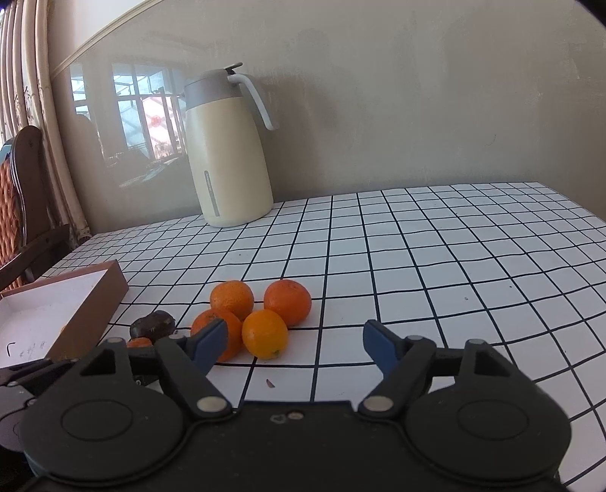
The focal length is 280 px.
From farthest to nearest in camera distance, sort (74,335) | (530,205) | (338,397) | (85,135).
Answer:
1. (85,135)
2. (530,205)
3. (74,335)
4. (338,397)

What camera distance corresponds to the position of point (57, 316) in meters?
0.291

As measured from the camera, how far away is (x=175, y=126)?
0.533 m

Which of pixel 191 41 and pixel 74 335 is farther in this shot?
pixel 191 41

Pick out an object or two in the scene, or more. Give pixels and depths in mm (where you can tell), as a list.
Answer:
- wooden chair (22, 212)
- small dark scrap (270, 383): 179 mm

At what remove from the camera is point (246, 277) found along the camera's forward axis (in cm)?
31.5

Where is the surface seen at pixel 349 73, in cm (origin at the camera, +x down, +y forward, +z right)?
(-34.1, 43.9, 9.7)

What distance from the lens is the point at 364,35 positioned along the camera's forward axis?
39.7 cm

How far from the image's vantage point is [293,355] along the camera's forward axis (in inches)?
7.87

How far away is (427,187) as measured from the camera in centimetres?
48.4

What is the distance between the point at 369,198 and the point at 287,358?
14.10 inches

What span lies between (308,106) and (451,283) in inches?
16.30

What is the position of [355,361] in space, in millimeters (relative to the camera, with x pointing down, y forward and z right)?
(73, 184, 40)

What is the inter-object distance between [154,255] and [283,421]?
1.464 ft

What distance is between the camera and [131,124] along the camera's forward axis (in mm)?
539

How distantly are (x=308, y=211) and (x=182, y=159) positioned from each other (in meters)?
0.321

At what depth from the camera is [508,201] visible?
369 millimetres

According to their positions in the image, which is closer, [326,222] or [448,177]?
[326,222]
